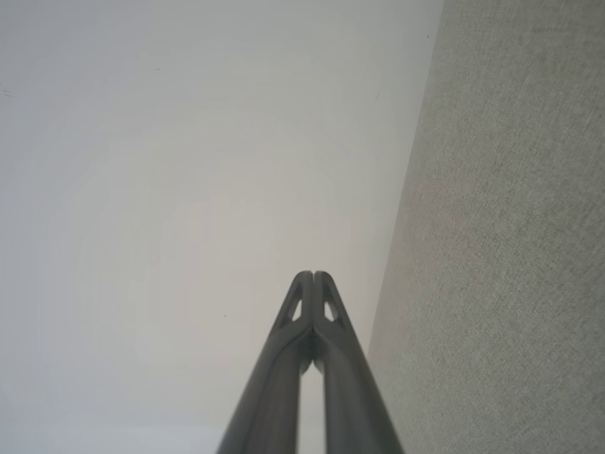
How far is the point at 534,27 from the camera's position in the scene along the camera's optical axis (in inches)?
6.40

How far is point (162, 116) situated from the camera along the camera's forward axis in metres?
0.467

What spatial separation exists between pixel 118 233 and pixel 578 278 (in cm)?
58.9

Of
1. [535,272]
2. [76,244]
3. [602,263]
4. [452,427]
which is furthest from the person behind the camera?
[76,244]

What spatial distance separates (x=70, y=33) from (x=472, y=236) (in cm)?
54.9

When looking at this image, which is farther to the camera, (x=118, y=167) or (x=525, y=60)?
(x=118, y=167)

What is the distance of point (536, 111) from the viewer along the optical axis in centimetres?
16.1

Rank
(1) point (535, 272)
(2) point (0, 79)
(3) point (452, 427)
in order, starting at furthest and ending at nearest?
(2) point (0, 79) > (3) point (452, 427) > (1) point (535, 272)

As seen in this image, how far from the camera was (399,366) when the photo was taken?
14.85 inches

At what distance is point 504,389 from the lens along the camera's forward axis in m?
0.185

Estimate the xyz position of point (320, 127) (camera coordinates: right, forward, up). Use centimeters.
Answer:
(2.8, 49.2, 15.7)

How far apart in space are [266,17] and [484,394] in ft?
1.624

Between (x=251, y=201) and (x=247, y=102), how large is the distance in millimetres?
157

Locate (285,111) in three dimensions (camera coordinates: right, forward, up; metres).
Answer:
(-0.026, 0.480, 0.178)

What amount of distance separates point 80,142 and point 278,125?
296 millimetres

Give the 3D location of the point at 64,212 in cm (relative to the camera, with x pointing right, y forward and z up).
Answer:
(-38.5, 50.6, 2.3)

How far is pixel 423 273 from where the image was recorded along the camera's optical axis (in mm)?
305

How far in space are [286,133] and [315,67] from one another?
0.344 ft

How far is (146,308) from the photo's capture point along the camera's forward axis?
1.959ft

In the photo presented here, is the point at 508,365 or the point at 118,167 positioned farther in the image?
the point at 118,167

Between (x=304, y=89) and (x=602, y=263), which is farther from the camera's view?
(x=304, y=89)

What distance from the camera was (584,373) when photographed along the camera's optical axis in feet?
0.432

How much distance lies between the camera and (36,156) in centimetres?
46.7
